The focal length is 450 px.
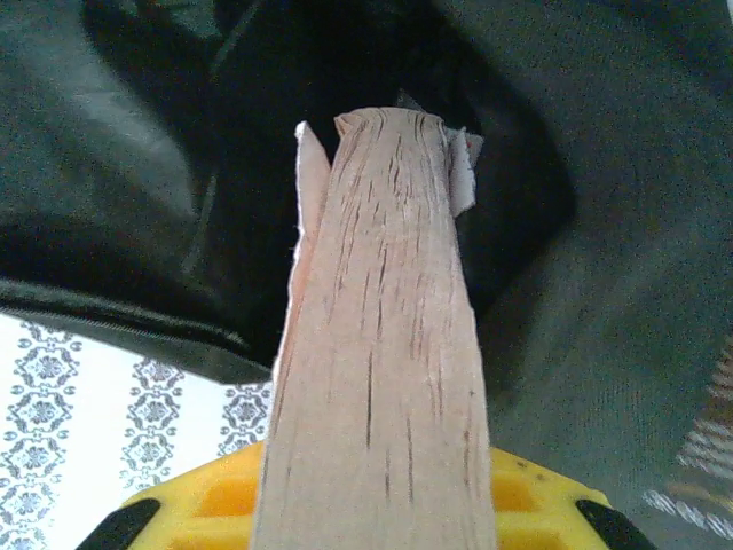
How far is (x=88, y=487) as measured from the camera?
0.607 metres

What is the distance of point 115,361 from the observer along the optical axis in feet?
2.007

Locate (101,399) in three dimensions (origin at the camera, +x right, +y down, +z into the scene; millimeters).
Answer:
(-360, 162, 606)

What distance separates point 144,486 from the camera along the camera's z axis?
640 millimetres

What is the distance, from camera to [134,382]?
625 millimetres

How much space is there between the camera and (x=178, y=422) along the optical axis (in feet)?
2.154

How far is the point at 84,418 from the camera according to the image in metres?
0.598

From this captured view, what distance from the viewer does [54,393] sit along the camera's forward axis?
580mm

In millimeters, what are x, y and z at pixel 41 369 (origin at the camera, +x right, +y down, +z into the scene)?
(-416, 115, 571)

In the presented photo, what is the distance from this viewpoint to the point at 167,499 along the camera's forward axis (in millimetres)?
63

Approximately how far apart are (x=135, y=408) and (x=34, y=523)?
0.179 meters

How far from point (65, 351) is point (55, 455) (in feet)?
0.454

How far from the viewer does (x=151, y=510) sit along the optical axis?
2.39 inches

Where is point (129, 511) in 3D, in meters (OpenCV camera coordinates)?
(-0.032, 0.031, 0.060)
